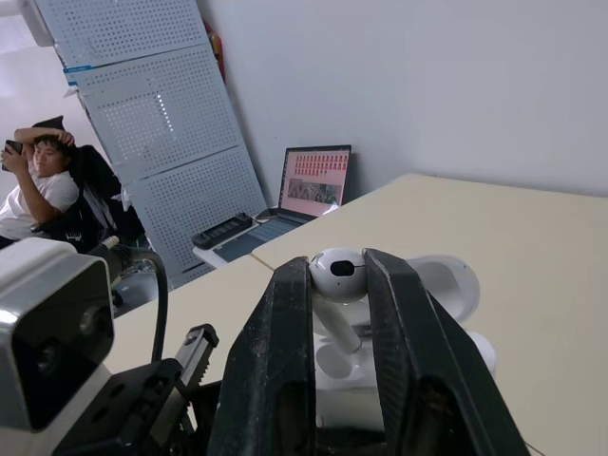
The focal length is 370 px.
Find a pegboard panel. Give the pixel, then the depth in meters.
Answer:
(152, 123), 1.167 meters

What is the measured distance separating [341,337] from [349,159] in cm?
85.8

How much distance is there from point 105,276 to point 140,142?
1163mm

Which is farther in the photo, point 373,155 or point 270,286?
point 373,155

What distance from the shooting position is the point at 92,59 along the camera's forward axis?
105.9cm

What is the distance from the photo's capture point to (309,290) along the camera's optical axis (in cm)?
7.8

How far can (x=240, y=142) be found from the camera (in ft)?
4.364

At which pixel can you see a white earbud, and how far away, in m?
[338,276], 0.096 m

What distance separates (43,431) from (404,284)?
10.9 cm

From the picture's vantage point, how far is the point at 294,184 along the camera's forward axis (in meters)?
1.134

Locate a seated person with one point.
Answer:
(44, 180)

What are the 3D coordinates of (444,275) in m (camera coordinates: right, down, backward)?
(0.041, 0.014, -0.111)

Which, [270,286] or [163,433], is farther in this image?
[163,433]

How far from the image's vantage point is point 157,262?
0.184 metres

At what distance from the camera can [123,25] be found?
1080mm

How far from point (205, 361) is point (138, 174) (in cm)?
114.4

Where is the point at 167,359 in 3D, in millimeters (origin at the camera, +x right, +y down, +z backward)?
(-55, 51, -147)

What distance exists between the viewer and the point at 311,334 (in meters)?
0.067

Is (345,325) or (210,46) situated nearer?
(345,325)

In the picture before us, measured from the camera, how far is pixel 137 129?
114.9cm
